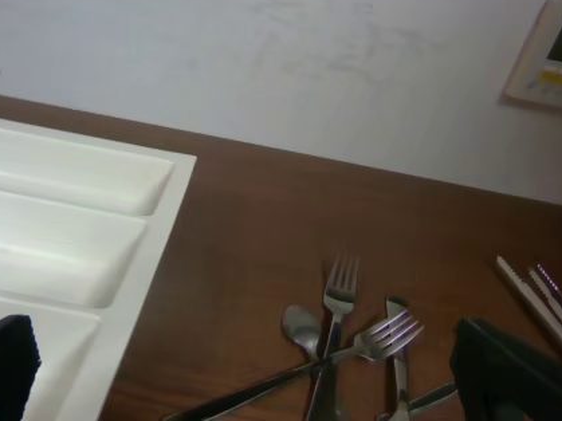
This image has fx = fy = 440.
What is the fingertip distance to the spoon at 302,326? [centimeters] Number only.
25.4
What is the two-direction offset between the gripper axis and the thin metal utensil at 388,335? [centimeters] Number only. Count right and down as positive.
(11.5, 18.3)
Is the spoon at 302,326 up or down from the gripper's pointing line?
down
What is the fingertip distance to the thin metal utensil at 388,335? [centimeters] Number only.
28.6
